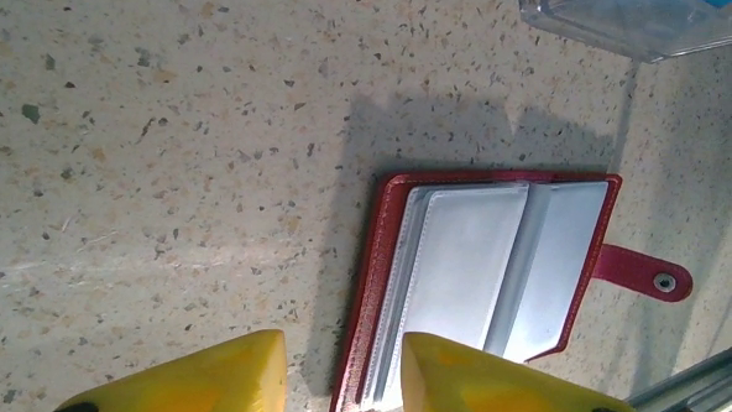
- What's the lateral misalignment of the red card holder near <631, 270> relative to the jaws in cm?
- right: 15.6 centimeters
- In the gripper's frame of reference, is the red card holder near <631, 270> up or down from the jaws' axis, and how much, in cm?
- down: 8.9 centimeters
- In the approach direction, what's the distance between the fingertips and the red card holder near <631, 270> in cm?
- 14.4 centimeters
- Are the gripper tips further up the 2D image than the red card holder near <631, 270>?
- no
